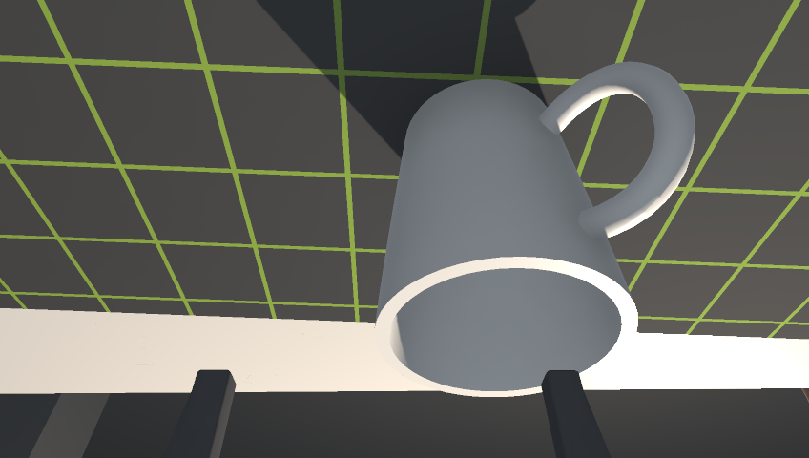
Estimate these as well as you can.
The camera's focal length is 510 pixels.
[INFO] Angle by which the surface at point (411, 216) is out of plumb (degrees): 4
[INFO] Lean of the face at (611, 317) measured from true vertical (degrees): 3
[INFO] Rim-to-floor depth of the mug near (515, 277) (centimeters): 9.7
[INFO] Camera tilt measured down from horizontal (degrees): 43
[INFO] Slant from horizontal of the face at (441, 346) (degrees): 86
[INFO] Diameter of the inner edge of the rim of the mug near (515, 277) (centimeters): 7.2
